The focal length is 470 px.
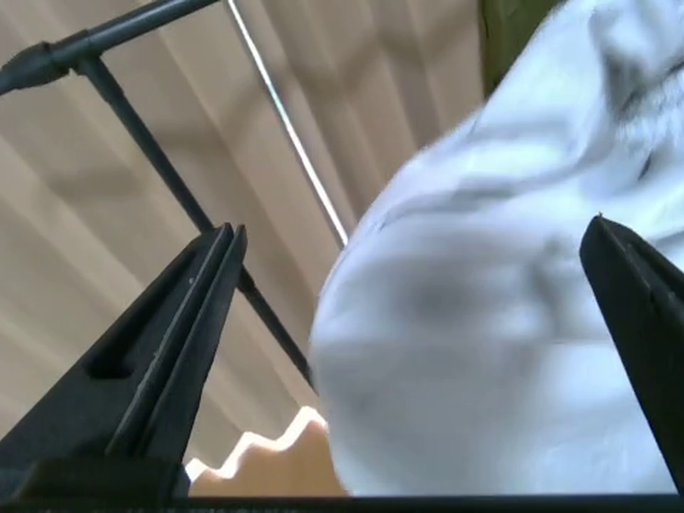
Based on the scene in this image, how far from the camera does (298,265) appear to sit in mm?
1078

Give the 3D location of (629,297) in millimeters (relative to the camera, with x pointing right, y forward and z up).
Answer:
(86, 134, -12)

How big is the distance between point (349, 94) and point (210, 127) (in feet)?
0.831

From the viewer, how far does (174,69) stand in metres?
0.775

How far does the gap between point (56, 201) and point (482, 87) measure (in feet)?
2.486

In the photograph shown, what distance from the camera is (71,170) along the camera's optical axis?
0.794 m

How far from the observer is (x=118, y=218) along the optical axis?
0.866 metres

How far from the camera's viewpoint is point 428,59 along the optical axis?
85.1cm

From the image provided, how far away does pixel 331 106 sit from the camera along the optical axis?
2.747 ft

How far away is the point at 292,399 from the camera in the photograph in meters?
1.336

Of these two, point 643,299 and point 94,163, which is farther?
point 94,163

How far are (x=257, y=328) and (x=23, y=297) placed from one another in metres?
0.453

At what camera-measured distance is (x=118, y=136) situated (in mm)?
798

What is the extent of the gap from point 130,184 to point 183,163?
0.333ft

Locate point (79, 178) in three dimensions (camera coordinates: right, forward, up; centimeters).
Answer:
(-42.9, 80.5, 12.8)

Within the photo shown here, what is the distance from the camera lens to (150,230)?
2.959 ft

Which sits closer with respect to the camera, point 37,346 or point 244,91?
point 244,91

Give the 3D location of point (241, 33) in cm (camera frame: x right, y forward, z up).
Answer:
(-14.9, 71.9, 33.6)

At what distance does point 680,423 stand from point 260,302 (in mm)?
647

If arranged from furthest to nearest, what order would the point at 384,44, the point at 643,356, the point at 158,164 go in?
the point at 384,44 > the point at 158,164 > the point at 643,356

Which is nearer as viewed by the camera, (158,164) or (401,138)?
(158,164)

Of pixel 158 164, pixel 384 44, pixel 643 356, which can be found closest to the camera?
pixel 643 356

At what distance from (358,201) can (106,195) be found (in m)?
0.450
